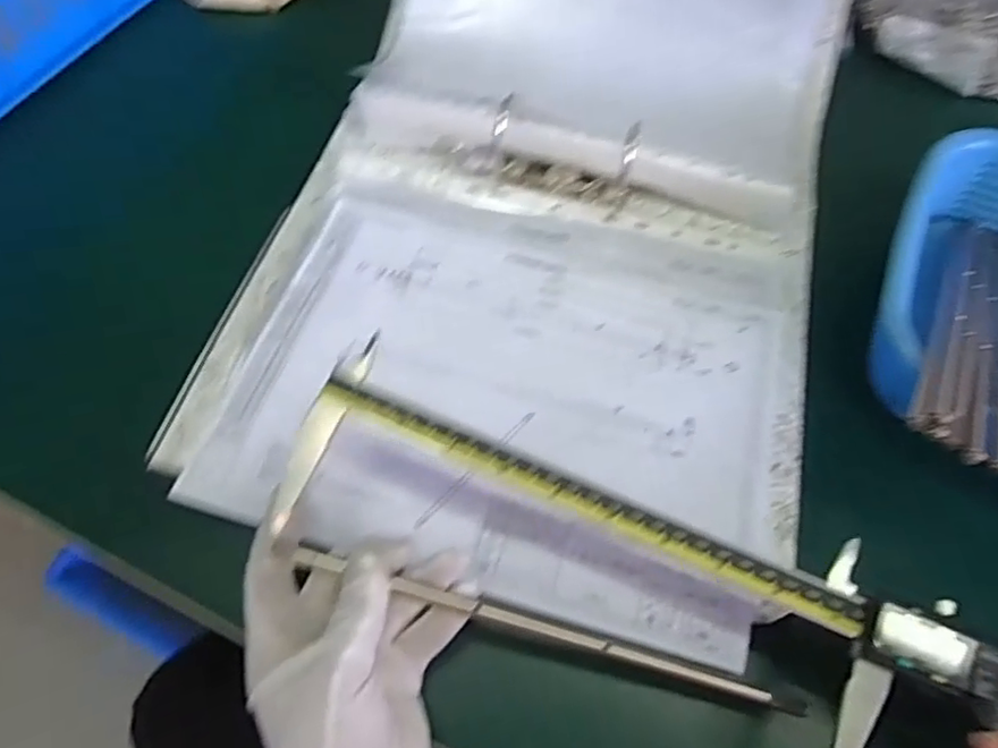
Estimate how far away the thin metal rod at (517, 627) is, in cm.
30.8
